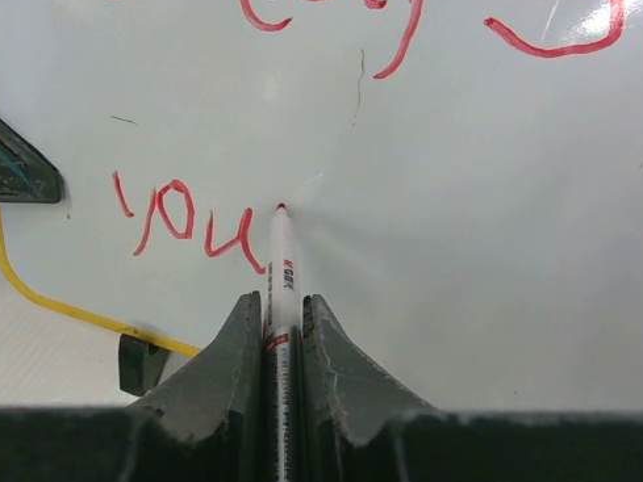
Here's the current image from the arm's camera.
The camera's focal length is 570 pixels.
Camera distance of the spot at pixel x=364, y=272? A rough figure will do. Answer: 22 centimetres
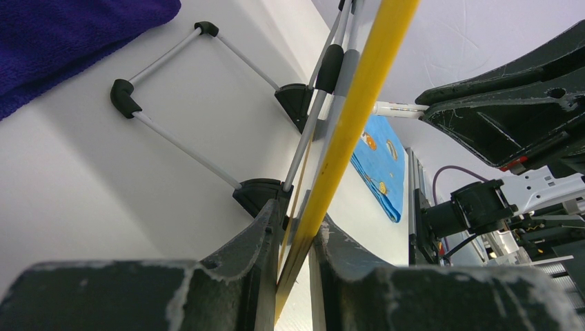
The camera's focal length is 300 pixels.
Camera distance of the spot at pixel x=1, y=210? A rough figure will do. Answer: 12 centimetres
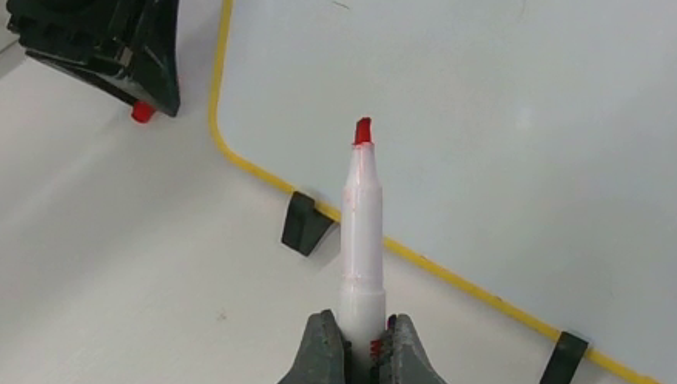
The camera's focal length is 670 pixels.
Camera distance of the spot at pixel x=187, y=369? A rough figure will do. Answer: 36 centimetres
